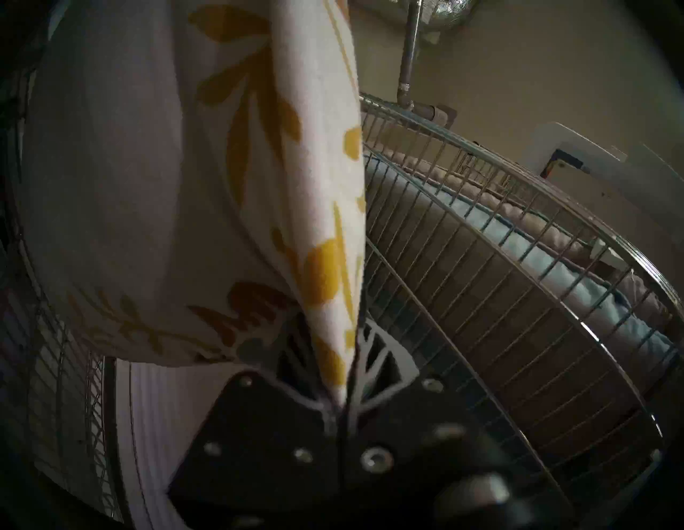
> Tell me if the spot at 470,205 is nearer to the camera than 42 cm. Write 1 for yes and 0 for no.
1
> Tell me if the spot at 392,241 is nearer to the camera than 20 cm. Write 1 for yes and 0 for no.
0
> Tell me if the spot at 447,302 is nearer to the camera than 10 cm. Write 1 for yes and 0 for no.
0
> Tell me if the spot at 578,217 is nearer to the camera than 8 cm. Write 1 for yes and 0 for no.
0
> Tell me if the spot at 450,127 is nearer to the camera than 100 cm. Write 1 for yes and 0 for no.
0
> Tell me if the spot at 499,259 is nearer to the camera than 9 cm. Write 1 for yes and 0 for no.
0
